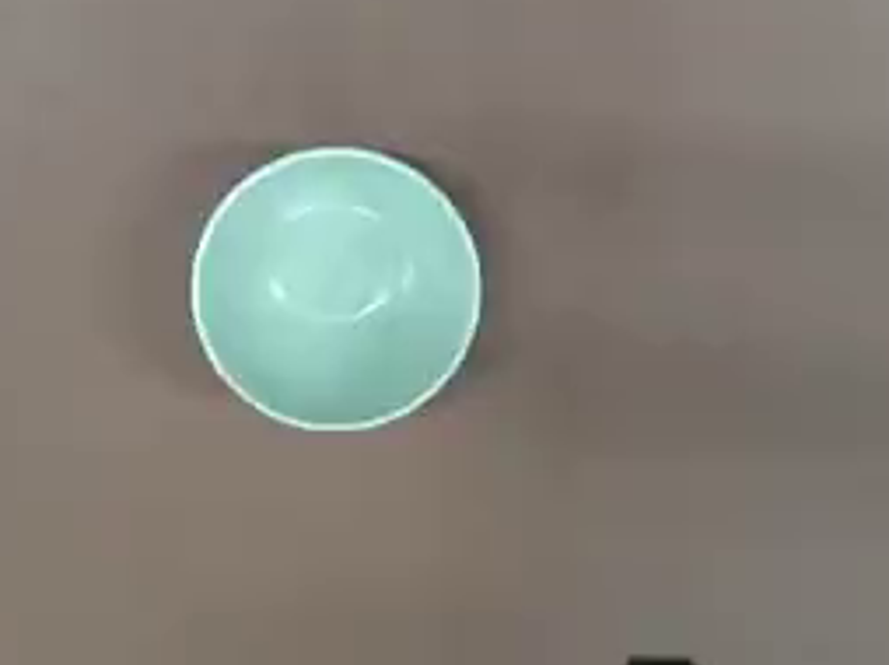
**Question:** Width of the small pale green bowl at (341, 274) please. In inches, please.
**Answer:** Around 4.8 in.

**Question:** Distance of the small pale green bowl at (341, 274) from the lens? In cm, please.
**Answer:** Around 60.2 cm.

